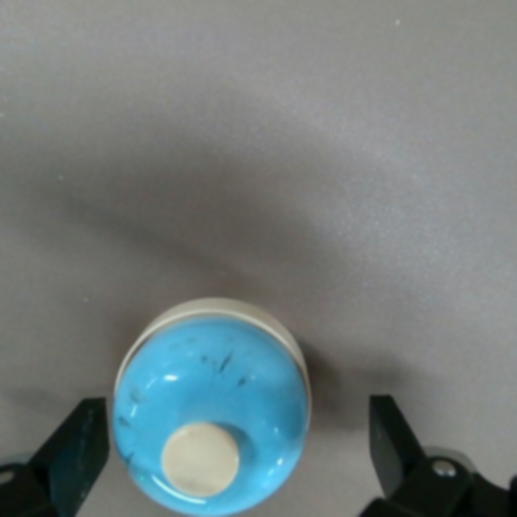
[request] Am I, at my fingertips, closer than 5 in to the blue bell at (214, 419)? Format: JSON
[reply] {"estimate": true}
